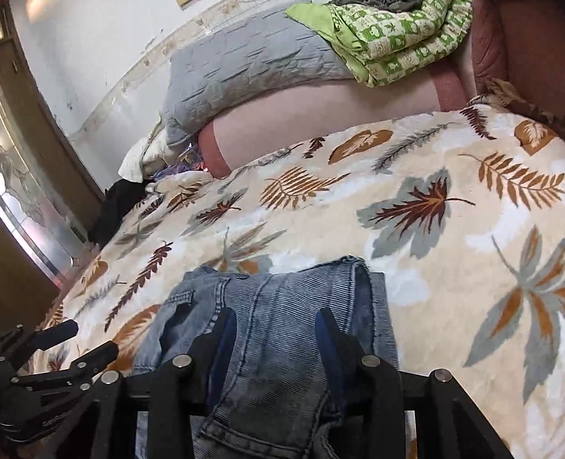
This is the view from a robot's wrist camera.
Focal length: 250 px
> which one is more distant pixel column 411, row 177 or pixel column 456, row 230
[1] pixel column 456, row 230
[2] pixel column 411, row 177
[2] pixel column 411, row 177
> I want the one farther from the camera, pixel column 323, row 62 or pixel column 189, row 116.
[1] pixel column 323, row 62
[2] pixel column 189, row 116
[2] pixel column 189, row 116
> What is the depth value of pixel column 106, row 219?
[1] 46.9 cm
[2] 74.9 cm
[2] 74.9 cm
> Give me the range from the camera to pixel column 102, row 380.
[1] 1.0 cm
[2] 1.7 cm
[3] 5.6 cm
[4] 3.1 cm
[3] 5.6 cm
> How far off is pixel column 100, row 247 from whoever took this picture?
[1] 111.4 cm
[2] 73.0 cm
[2] 73.0 cm
> Please give distance of pixel column 411, row 177 from pixel column 189, row 116.
[1] 27.2 cm
[2] 63.8 cm
[3] 41.6 cm
[2] 63.8 cm
